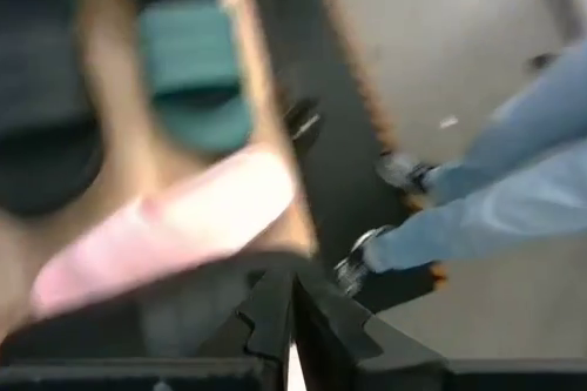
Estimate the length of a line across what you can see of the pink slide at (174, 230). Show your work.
Actual size ≈ 24.9 cm
Endpoints: (32, 297), (291, 176)
Size in the image = sqrt((291 - 32)^2 + (297 - 176)^2) = 286 px
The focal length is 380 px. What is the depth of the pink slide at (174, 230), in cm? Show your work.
Distance = focal length * actual size / size in the image = 380 * 24.9 / 286 = 33.1 cm
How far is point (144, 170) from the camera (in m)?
0.377
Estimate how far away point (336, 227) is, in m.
1.242
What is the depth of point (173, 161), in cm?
38.4
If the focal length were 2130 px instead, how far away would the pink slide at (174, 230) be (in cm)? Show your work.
Distance = focal length * actual size / size in the image = 2130 * 24.9 / 286 = 185.4 cm
